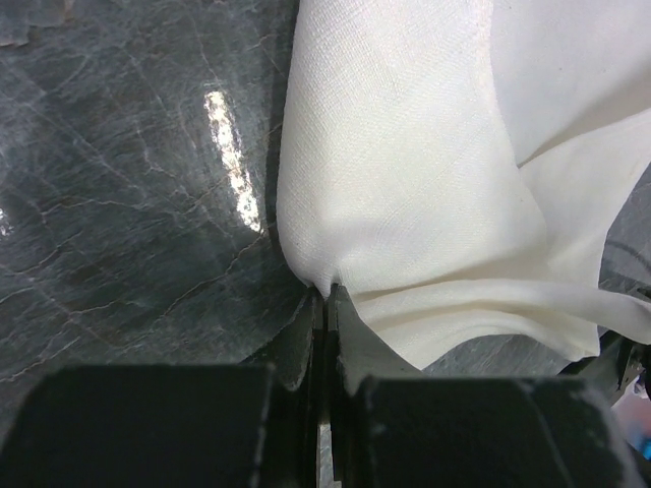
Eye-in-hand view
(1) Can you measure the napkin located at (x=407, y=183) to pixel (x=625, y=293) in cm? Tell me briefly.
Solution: Just about 29.6 cm.
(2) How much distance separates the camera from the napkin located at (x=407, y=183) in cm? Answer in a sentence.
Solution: That's 15.8 cm.
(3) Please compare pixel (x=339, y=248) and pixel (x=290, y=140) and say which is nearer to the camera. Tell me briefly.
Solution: Pixel (x=290, y=140), I think.
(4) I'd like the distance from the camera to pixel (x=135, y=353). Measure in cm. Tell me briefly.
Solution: 12.2 cm from the camera.
